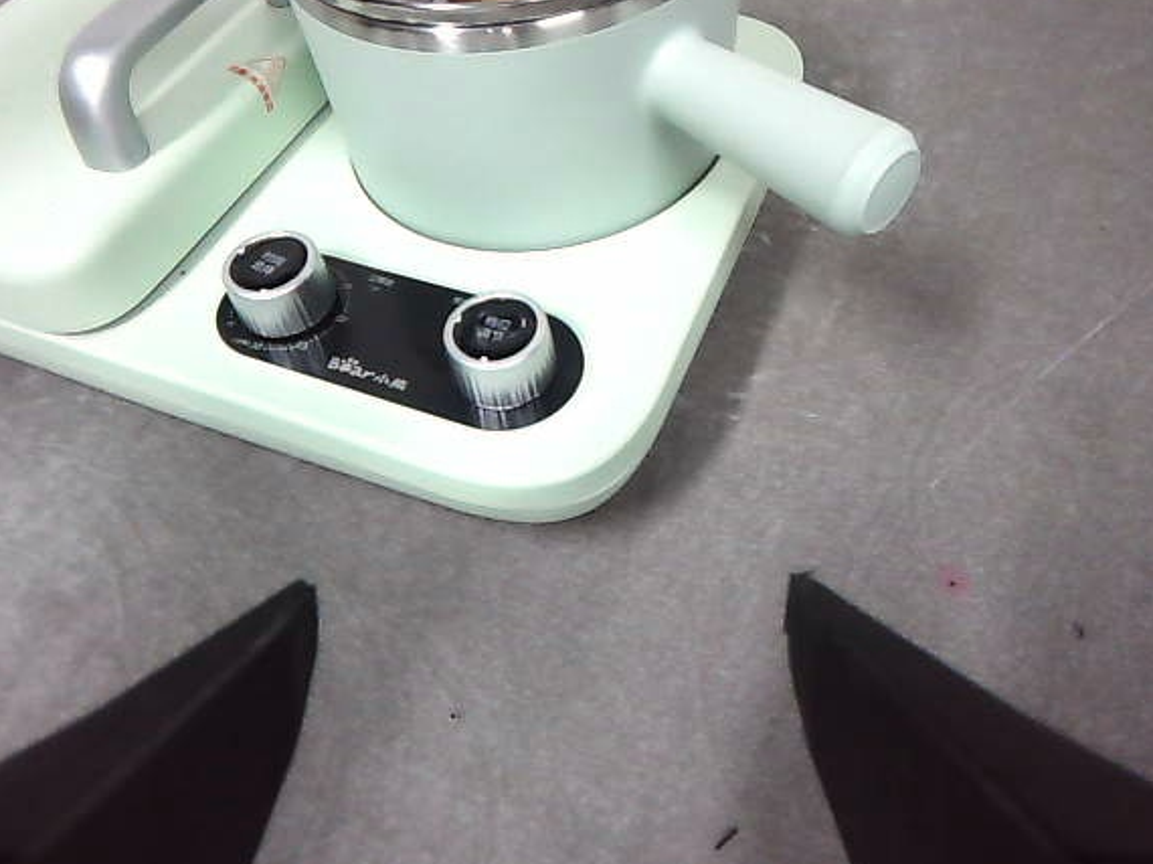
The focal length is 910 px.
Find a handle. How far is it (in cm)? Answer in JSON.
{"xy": [842, 160], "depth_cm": 24.1}
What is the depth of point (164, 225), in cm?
32.9
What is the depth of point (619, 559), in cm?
31.0
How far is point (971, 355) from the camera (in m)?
0.346
